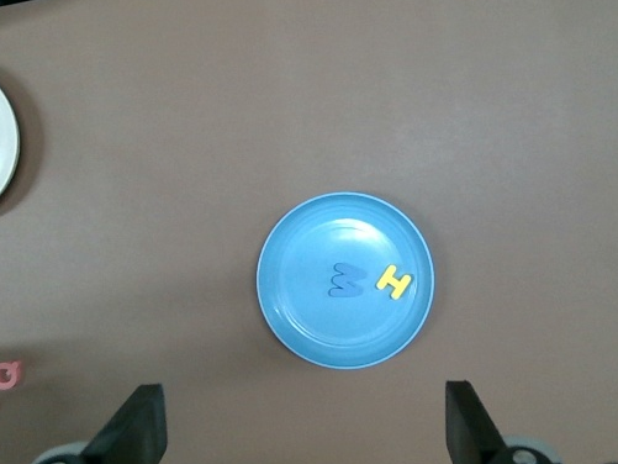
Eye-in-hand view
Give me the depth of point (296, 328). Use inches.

21.7 in

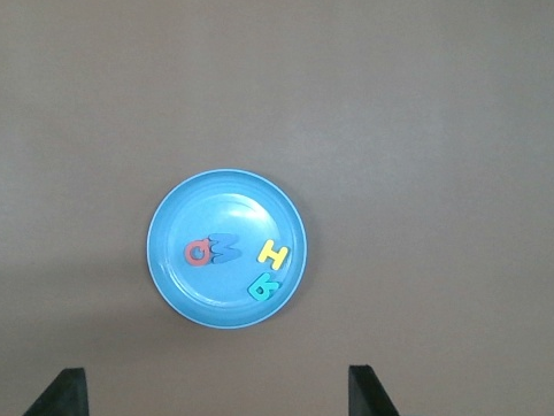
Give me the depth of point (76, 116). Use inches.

22.1 in

